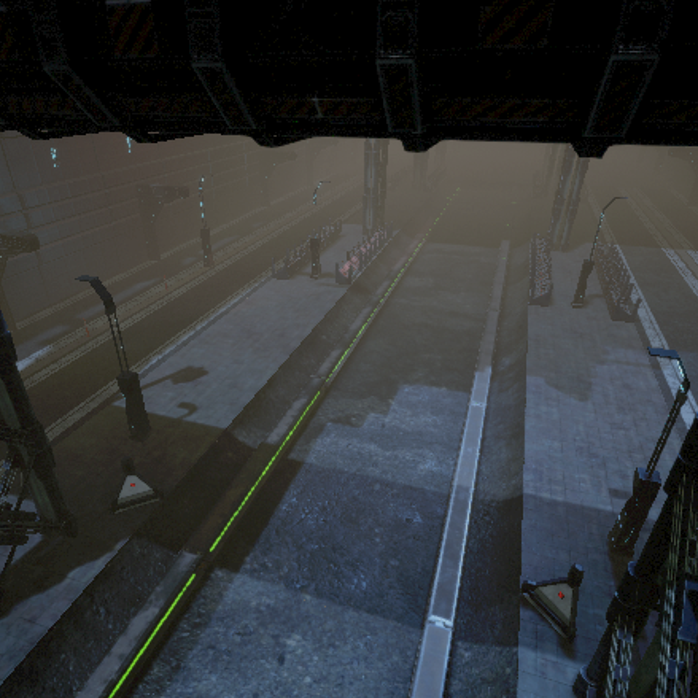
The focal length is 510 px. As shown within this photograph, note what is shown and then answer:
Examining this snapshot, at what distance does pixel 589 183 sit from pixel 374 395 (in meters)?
52.4

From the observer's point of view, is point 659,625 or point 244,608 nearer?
point 659,625

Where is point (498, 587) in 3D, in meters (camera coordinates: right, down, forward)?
(3.83, 6.18, 12.87)

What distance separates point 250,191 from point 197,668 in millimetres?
43410

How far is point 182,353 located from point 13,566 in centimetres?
1189

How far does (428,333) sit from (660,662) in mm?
21600

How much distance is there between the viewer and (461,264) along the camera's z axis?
3830 cm

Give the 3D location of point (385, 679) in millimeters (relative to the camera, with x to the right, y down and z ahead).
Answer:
(821, 7540, 11042)

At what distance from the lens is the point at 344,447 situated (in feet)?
61.2

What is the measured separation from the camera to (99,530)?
13316 mm

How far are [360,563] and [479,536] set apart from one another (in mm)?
3673

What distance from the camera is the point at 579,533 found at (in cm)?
1379

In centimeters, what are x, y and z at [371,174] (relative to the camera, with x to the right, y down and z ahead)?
(153, -1282, 3916)

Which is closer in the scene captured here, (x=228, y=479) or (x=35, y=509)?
(x=35, y=509)

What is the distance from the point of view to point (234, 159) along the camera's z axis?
44.2 metres

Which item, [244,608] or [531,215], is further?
[531,215]

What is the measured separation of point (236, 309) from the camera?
27455mm

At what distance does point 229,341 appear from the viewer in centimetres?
2398

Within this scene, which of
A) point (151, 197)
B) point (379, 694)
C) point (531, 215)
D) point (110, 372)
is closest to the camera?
point (379, 694)

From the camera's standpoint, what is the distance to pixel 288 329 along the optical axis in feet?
82.7

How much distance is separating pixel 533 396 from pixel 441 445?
168 inches

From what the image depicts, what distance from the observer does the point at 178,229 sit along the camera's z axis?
3813cm

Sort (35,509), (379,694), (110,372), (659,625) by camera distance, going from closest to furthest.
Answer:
(659,625)
(379,694)
(35,509)
(110,372)
